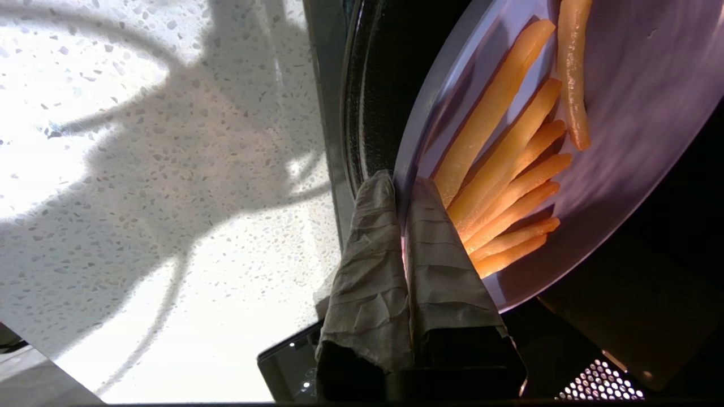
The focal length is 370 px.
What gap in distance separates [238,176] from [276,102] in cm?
4.7

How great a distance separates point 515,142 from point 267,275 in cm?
19.4

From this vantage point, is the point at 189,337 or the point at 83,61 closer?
the point at 83,61

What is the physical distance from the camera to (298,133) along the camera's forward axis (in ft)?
0.70

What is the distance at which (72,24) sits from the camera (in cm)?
13.4

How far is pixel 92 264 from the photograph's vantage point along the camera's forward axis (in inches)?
7.59

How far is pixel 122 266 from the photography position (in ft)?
0.67

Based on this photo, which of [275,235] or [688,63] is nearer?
[688,63]

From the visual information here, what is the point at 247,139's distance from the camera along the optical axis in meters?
0.20

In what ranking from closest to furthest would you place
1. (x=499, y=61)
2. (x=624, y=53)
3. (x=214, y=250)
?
1. (x=499, y=61)
2. (x=624, y=53)
3. (x=214, y=250)

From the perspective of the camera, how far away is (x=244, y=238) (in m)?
0.24

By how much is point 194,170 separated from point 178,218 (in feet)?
0.10

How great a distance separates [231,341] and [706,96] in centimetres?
34.9

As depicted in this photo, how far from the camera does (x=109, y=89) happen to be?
151 mm

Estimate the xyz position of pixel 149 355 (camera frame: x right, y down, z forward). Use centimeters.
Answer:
(-15.1, 10.3, 25.5)

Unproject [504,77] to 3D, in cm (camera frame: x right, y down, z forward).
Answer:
(5.4, -5.1, 14.1)

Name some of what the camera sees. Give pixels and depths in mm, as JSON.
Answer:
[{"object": "fries", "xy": [509, 163], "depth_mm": 165}, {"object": "plate", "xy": [622, 112], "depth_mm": 201}]

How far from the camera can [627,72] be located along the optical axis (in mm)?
187
